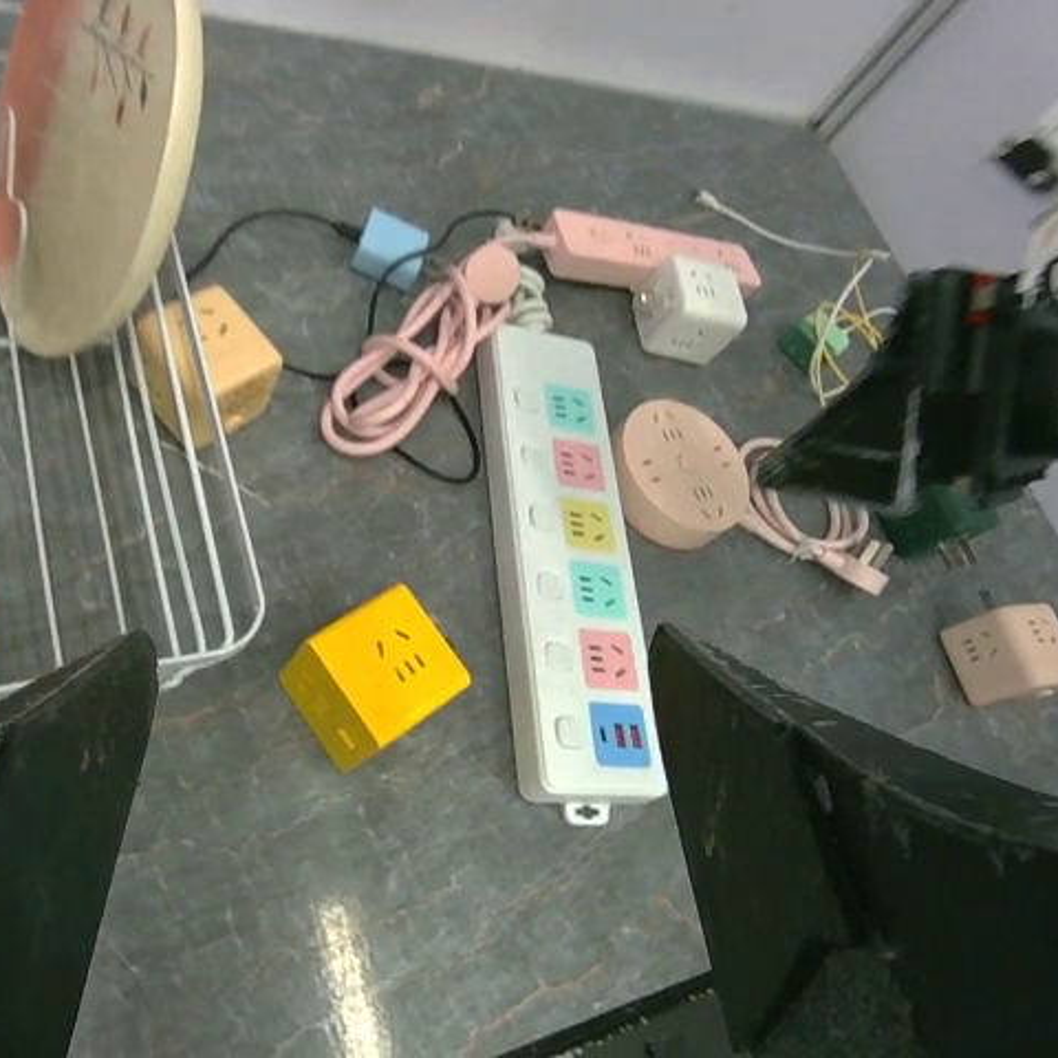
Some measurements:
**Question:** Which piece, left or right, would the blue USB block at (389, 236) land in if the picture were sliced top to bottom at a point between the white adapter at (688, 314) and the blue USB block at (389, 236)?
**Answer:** left

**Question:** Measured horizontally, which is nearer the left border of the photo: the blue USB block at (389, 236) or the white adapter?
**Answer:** the blue USB block

